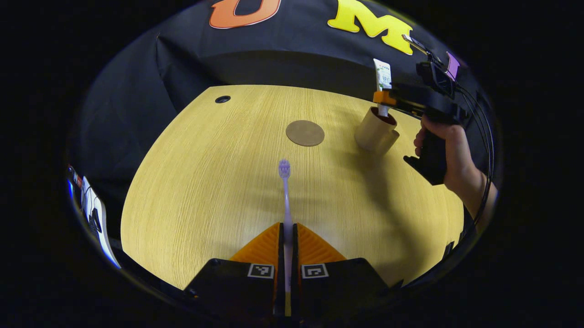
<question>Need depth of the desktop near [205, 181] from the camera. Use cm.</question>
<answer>22</answer>
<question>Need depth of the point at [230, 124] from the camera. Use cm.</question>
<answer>31</answer>
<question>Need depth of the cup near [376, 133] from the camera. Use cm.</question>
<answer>27</answer>
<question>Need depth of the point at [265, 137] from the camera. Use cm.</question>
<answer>29</answer>
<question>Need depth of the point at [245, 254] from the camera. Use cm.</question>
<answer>8</answer>
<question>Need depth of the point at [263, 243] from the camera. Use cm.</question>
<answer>10</answer>
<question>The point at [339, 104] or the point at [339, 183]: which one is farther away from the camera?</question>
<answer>point at [339, 104]</answer>
